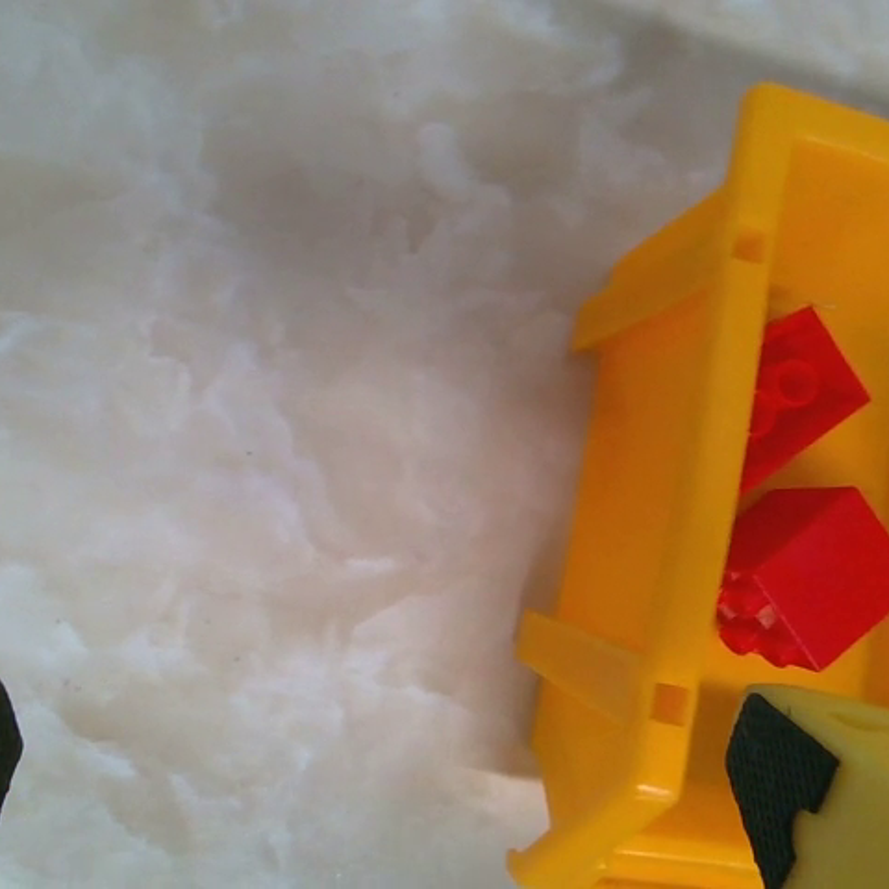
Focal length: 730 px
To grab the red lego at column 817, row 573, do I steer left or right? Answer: Hmm, right.
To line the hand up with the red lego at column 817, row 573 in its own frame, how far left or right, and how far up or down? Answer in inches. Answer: You'd move 4.5in to the right and 1.5in down.
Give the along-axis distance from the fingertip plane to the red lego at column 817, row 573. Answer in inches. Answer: 3.3in in the pointing direction.
